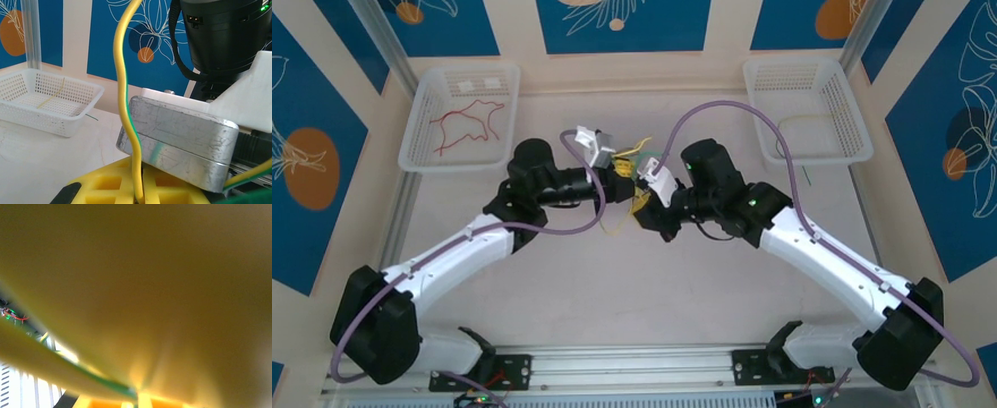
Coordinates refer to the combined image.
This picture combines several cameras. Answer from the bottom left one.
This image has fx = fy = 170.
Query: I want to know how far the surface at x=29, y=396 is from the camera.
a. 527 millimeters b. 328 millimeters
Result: b
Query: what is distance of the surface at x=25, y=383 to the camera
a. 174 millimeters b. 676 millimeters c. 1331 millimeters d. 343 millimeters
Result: d
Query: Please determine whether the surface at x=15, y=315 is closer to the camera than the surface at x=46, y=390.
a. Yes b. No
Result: b
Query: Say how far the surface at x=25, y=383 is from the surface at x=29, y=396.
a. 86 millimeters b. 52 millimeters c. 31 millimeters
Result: c
